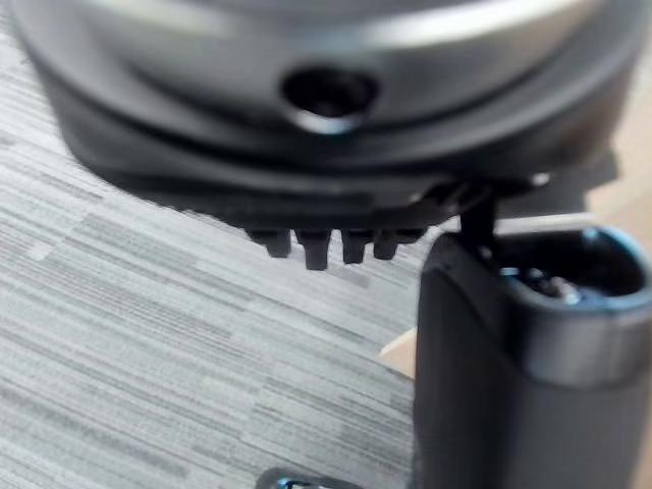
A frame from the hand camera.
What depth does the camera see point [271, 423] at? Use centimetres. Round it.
50 centimetres or so.
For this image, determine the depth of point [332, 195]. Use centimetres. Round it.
Its depth is about 5 centimetres.
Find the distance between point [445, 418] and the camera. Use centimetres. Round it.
It's 5 centimetres away.
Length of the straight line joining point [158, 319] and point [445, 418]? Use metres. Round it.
About 0.59 metres, straight-line.
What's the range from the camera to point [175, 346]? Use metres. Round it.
Somewhere near 0.52 metres.
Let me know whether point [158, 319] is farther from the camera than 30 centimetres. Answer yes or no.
yes
